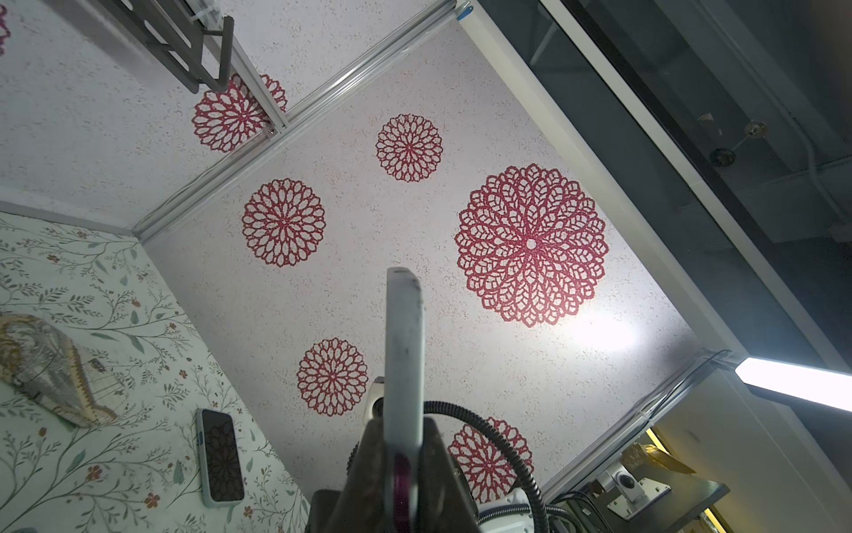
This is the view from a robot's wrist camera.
The real width of the phone is roughly 6 centimetres.
